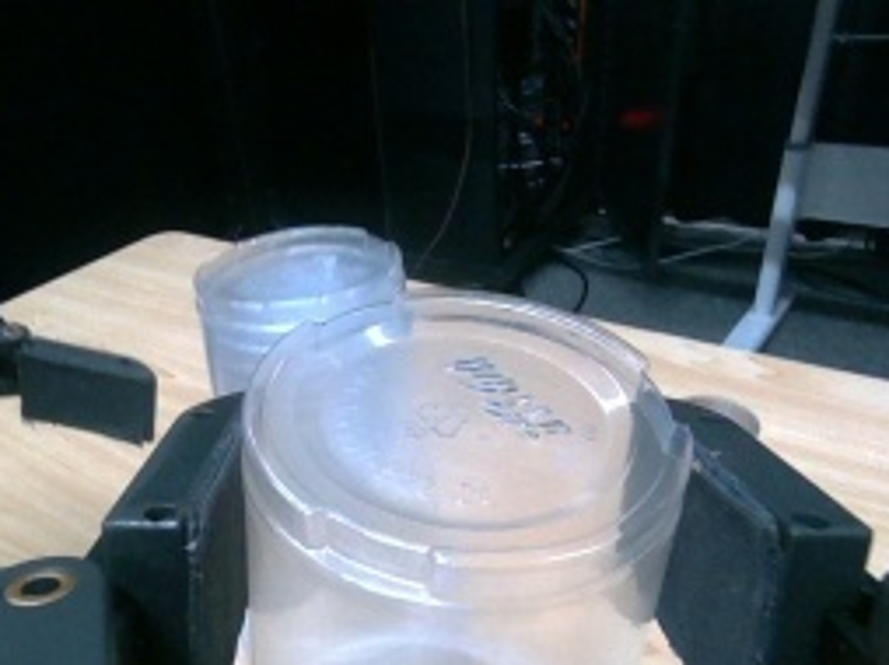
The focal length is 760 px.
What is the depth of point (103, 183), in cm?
128.3
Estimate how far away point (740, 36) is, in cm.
182.1
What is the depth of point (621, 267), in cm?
202.9
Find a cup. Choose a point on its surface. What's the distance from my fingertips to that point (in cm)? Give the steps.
Where the fingertips would meet: pixel (430, 463), depth ≈ 11.2 cm
Cup: pixel (295, 274), depth ≈ 17.6 cm
Forward = object depth - fingertip depth = 17.6 - 11.2 = 6.4 cm
Right of the fingertips ≈ -2.6 cm
Down from the fingertips ≈ -4.0 cm
Total distance = √(forward² + right² + down²) = √(6.4² + (-2.6)² + (-4.0)²) = 8.0 cm
